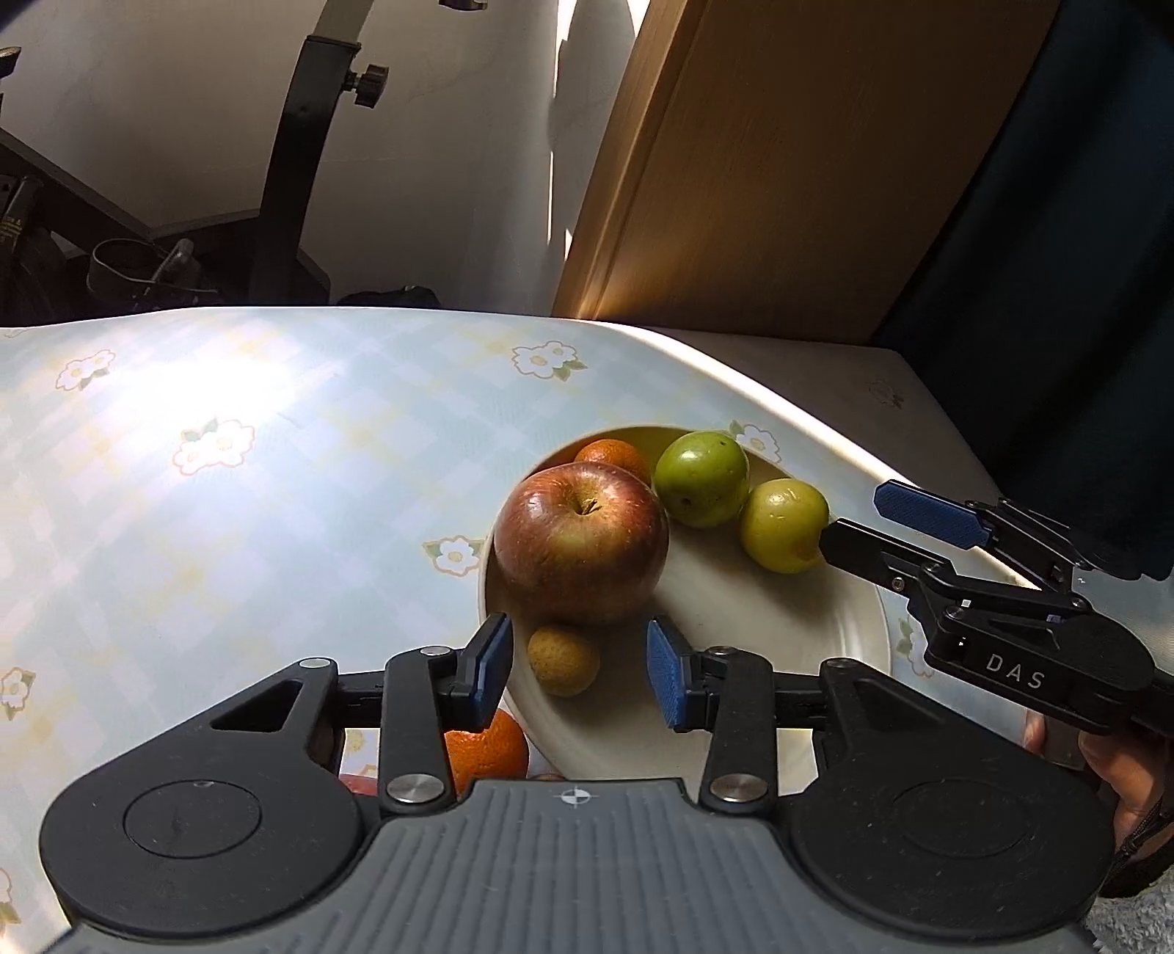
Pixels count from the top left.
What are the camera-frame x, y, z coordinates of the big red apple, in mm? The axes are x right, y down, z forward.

-2, 15, 184

